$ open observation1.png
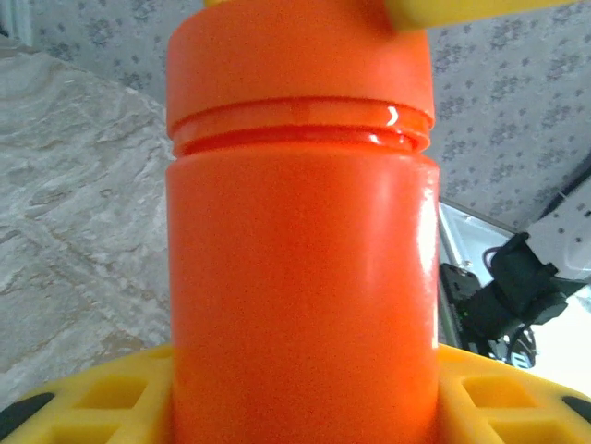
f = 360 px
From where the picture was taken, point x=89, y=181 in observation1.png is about 0.394m away.
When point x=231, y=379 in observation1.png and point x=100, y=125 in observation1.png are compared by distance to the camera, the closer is point x=231, y=379 in observation1.png.
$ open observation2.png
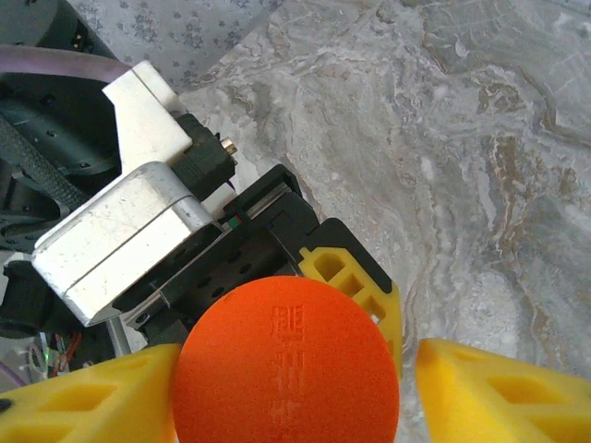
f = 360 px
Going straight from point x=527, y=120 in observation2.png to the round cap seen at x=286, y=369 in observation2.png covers 0.444m.
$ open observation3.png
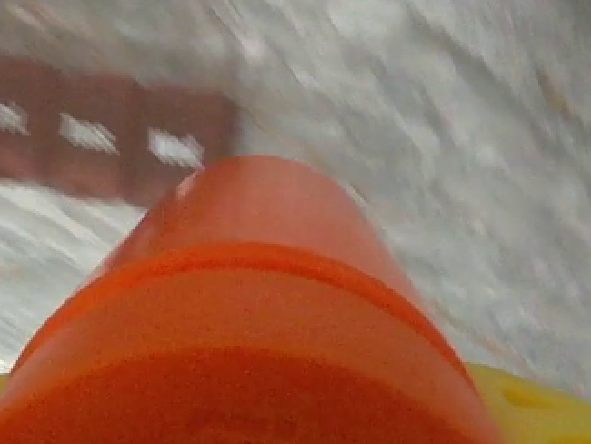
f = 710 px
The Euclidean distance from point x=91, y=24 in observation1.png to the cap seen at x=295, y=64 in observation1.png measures 0.680m.
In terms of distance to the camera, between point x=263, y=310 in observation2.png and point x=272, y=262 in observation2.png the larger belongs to point x=272, y=262 in observation2.png.
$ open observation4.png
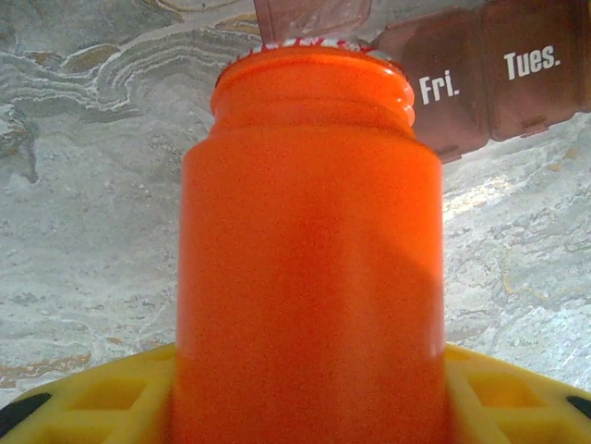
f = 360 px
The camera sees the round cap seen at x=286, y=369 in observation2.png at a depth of 0.075m.
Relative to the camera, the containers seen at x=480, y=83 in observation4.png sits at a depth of 0.101m.
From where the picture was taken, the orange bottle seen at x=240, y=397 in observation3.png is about 0.053m away.
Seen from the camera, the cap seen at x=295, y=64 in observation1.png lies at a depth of 0.050m.
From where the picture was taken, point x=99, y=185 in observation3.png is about 0.216m away.
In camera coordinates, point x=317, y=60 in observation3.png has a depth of 0.226m.
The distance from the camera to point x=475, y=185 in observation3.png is 0.224m.
